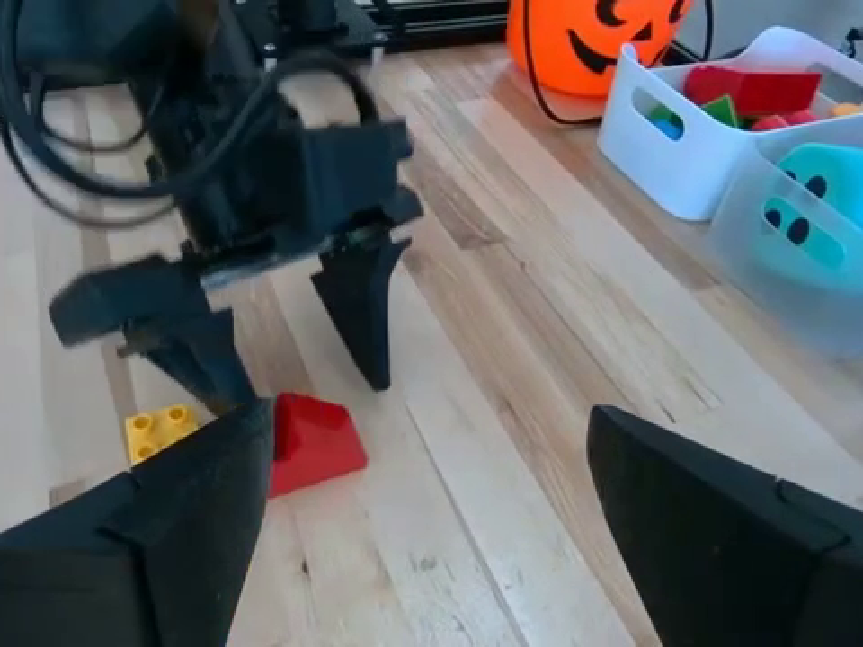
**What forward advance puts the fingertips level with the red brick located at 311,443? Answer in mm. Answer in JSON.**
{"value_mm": 137}

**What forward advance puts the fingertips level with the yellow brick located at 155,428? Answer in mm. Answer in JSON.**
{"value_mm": 141}

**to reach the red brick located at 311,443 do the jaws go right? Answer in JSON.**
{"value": false}

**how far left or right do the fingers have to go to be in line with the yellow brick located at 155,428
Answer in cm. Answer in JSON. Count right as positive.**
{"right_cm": -11.5}

